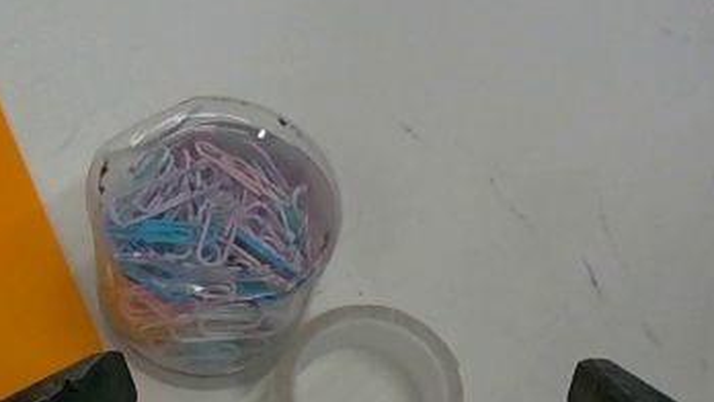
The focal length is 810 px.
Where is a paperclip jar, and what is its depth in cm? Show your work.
Location: (212, 199)
Endpoints: (203, 100), (231, 379)
Span in the image = √((231 − 203)² + (379 − 100)²) = 280 px
True span ≈ 7.2 cm
Depth = focal length × true span / span in the image = 810 × 7.2 / 280 = 20.8 cm
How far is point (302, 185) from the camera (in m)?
0.20
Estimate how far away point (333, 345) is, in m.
0.23
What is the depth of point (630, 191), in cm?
29.1
